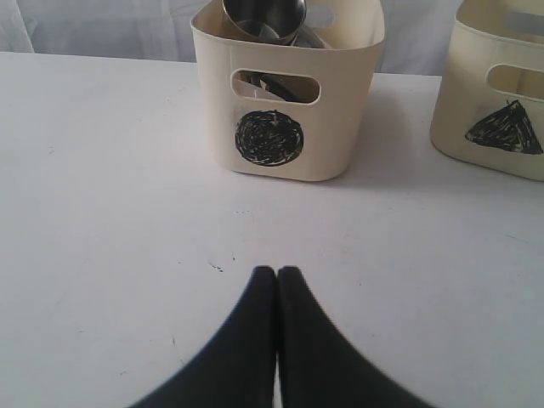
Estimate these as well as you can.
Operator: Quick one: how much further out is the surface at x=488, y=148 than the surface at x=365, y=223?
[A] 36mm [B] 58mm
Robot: [B]
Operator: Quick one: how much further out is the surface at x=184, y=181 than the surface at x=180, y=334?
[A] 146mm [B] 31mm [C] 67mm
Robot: [A]
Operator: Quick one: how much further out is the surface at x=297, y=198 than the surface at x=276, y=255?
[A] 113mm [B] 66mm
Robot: [B]
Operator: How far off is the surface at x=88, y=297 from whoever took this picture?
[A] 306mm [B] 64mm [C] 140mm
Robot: [A]
